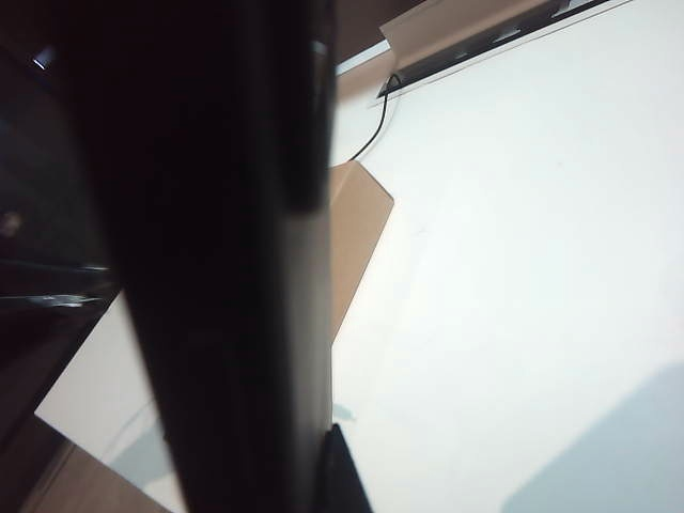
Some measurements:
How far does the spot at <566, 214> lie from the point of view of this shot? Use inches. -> 13.9 inches
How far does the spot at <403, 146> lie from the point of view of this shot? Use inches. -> 22.7 inches
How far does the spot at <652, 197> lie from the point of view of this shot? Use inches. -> 12.4 inches
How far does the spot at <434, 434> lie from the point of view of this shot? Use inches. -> 12.2 inches
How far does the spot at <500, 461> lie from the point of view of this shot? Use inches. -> 10.7 inches
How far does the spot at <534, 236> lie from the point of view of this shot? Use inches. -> 14.1 inches
